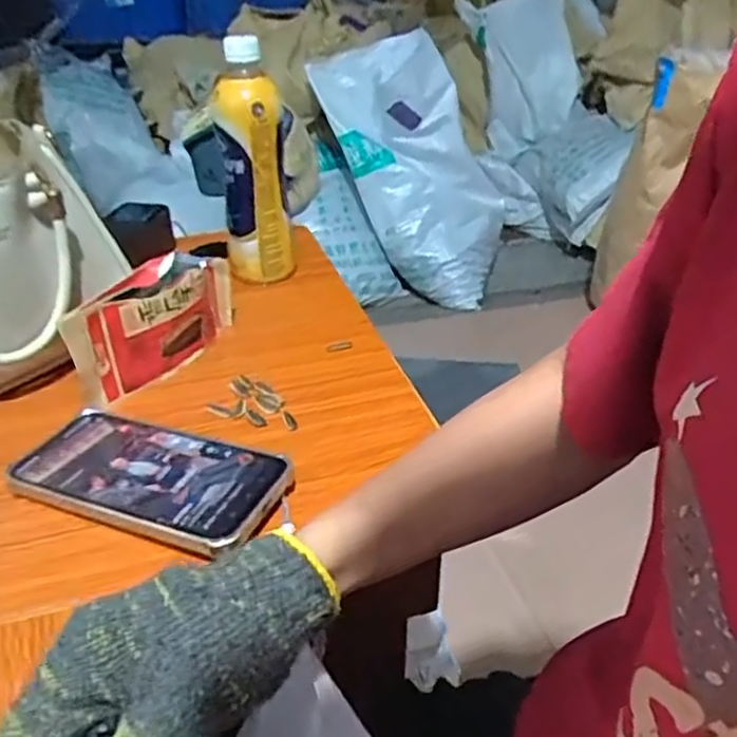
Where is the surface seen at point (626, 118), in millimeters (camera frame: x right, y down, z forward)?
(744, -720, 2023)

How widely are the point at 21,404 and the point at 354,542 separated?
1.074 ft

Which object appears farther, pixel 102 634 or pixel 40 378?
pixel 40 378

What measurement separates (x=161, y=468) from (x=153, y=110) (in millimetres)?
2034

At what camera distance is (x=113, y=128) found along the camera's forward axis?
1987mm

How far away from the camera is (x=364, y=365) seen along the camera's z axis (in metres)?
0.564

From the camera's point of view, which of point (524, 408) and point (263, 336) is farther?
point (263, 336)

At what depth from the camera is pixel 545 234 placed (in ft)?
7.452

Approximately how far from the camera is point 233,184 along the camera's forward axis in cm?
64.1

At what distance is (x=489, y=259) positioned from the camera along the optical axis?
193.7 centimetres

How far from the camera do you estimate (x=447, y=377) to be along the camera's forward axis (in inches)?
54.34

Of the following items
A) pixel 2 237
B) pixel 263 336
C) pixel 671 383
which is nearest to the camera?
pixel 671 383

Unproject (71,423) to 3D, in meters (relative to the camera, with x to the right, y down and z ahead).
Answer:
(-0.204, 0.038, 0.481)

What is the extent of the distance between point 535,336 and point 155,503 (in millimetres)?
1597

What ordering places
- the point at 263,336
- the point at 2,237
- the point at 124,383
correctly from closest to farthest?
the point at 2,237, the point at 124,383, the point at 263,336

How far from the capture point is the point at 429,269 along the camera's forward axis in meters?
1.872

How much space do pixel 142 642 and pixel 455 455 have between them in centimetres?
16.0

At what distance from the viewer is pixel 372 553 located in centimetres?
31.4

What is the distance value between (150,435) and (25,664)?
16.2 cm

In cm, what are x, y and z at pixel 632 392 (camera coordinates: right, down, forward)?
(11.5, 1.0, 30.4)

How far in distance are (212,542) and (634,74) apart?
2.095 m

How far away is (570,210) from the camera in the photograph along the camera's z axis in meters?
1.972

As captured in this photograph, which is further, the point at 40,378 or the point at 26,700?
the point at 40,378
